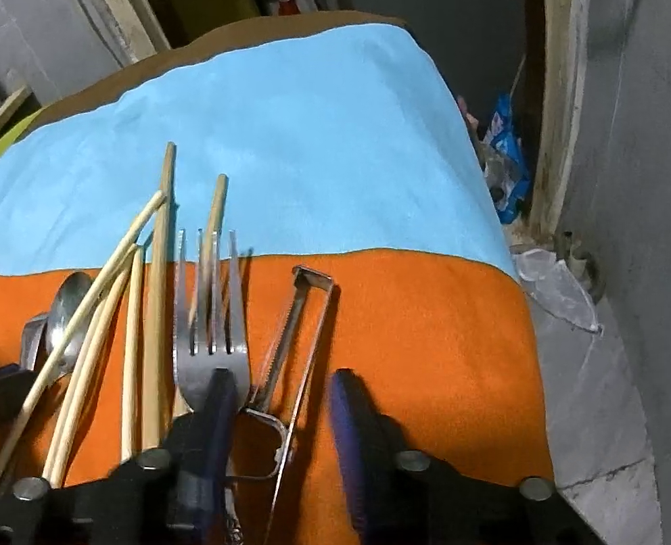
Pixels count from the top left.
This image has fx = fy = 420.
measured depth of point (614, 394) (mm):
731
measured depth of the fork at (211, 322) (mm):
139
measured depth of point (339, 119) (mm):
189
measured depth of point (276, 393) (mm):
124
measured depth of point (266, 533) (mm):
100
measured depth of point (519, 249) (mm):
993
